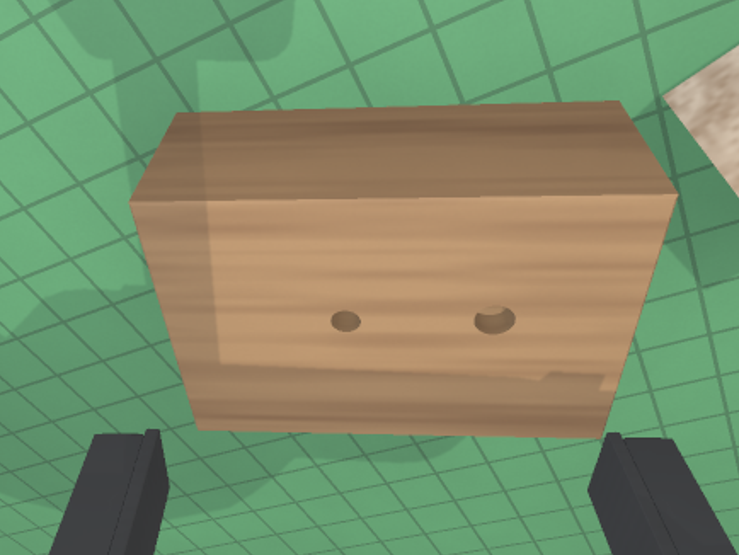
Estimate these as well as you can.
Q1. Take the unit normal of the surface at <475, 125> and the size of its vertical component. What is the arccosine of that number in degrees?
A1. 90 degrees

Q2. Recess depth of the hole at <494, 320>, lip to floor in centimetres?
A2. 0.5cm

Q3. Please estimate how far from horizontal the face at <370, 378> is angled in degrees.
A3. 0 degrees

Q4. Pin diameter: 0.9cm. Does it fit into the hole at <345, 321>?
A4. no

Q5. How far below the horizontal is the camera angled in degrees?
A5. 48 degrees

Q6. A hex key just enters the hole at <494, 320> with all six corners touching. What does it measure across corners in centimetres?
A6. 0.7cm

